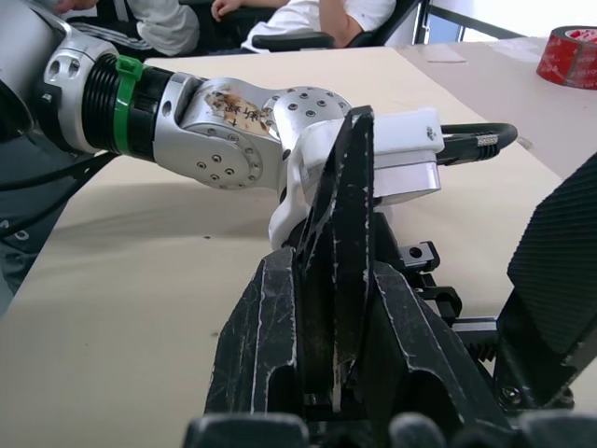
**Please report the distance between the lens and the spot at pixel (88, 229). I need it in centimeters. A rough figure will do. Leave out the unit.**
26

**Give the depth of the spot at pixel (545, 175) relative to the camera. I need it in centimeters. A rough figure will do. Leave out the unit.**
30

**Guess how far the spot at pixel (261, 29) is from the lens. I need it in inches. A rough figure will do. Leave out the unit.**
49

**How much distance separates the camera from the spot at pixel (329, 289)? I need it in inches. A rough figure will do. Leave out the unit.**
3

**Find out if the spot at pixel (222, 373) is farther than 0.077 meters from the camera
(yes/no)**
No.

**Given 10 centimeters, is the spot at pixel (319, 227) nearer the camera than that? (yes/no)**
Yes.

